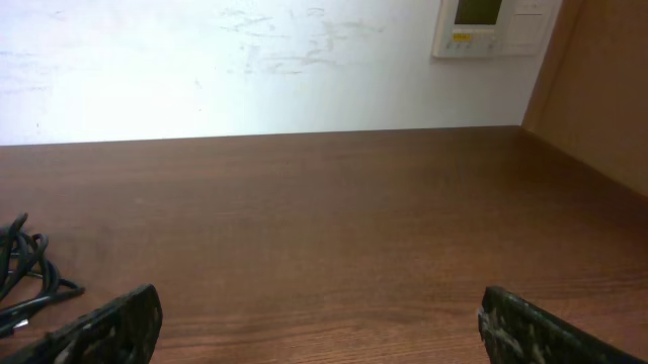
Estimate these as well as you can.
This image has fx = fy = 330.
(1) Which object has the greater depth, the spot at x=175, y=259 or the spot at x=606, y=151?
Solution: The spot at x=606, y=151
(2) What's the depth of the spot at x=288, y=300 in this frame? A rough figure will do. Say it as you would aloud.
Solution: Thirty centimetres
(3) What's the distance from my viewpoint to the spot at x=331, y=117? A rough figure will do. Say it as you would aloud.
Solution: Sixty-four centimetres
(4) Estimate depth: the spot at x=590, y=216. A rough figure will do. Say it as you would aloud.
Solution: Forty-four centimetres
